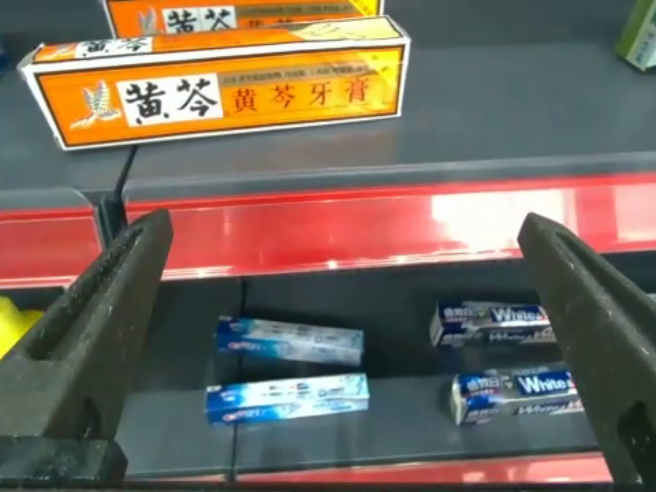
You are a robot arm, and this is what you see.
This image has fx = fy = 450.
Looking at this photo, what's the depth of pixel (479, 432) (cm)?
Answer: It's 53.4 cm away.
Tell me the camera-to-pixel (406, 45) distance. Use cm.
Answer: Roughly 24.6 cm.
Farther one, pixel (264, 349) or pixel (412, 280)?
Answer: That's pixel (412, 280).
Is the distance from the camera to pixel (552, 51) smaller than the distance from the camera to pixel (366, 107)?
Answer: No.
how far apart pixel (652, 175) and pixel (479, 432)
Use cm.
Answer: About 39.7 cm apart.
